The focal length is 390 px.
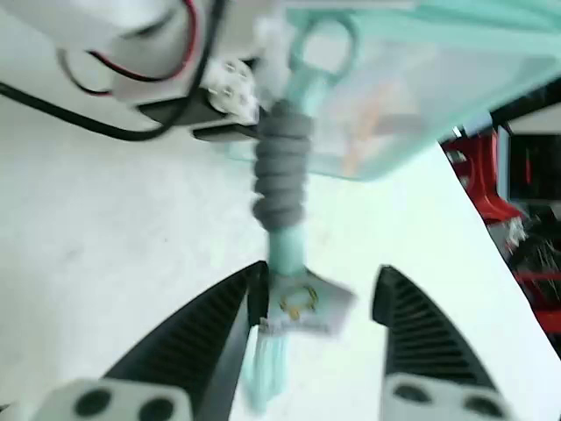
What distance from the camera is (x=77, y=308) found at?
25.5cm

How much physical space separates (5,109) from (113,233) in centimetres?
10.0

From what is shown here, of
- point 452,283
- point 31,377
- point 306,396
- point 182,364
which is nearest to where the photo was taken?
point 182,364

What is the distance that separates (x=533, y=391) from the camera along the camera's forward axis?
0.524 meters

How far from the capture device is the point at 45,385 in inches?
9.41

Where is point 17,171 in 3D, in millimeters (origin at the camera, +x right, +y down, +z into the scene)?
(-170, -25, 247)

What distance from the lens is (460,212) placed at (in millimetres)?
486

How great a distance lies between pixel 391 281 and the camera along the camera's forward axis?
4.89 inches

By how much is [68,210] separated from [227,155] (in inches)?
4.81

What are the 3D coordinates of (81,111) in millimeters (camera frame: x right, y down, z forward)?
(-141, -67, 269)

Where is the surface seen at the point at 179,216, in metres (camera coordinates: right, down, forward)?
(-0.083, 0.004, 0.298)

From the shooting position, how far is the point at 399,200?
0.431 meters

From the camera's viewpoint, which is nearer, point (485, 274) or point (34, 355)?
point (34, 355)

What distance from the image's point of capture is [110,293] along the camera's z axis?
10.48 inches

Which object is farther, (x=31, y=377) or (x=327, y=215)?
(x=327, y=215)

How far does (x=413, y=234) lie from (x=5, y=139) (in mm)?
372

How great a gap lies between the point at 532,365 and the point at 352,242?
1.139 ft

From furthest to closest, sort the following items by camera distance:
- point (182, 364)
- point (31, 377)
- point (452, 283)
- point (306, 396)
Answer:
point (452, 283) > point (306, 396) > point (31, 377) > point (182, 364)

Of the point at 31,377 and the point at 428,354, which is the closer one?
the point at 428,354

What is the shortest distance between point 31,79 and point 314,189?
0.230 m

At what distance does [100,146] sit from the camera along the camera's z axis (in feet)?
0.895

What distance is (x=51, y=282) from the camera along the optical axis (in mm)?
250

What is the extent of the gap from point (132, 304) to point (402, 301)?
21.4cm
